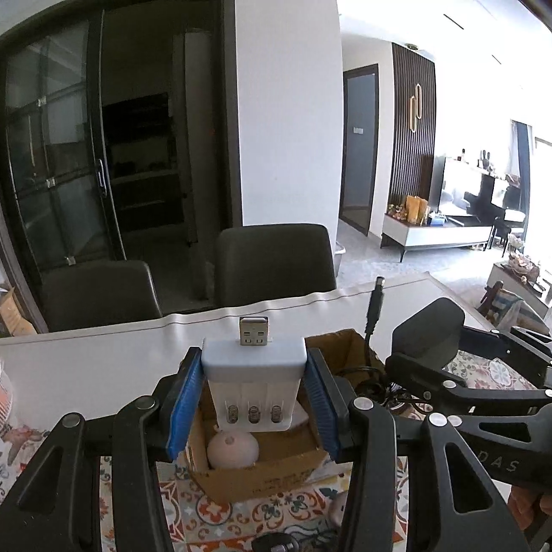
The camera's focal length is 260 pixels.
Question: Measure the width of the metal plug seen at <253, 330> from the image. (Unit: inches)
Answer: Approximately 0.5 in

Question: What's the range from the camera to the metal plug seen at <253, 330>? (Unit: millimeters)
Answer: Approximately 112 mm

